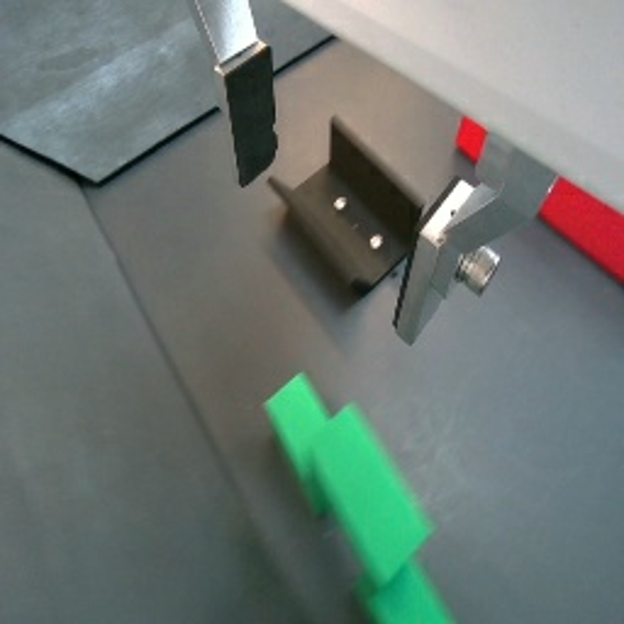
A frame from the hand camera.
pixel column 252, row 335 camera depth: 34.1 centimetres
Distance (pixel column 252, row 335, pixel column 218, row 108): 25.7 centimetres
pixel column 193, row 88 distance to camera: 45.8 centimetres
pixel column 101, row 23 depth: 41.4 centimetres
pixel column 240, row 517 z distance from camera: 26.4 centimetres
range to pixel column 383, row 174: 35.2 centimetres
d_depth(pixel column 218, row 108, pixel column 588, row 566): 22.0 centimetres
